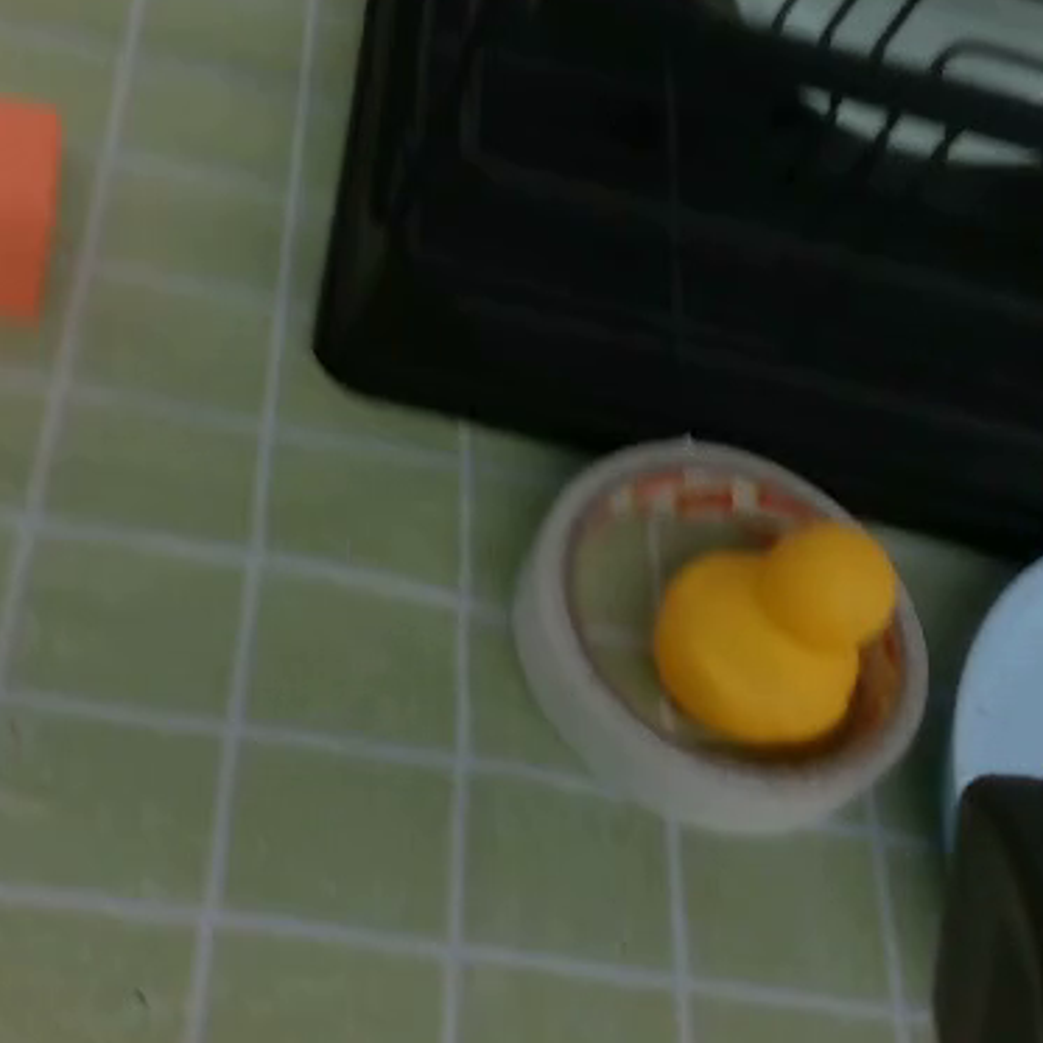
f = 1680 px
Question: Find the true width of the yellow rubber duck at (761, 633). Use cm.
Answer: 4.4

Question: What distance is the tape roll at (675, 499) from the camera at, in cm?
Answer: 40.6

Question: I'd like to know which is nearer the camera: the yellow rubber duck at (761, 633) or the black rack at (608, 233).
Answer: yellow rubber duck

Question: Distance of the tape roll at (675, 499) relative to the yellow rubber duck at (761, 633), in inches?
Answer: 2.0

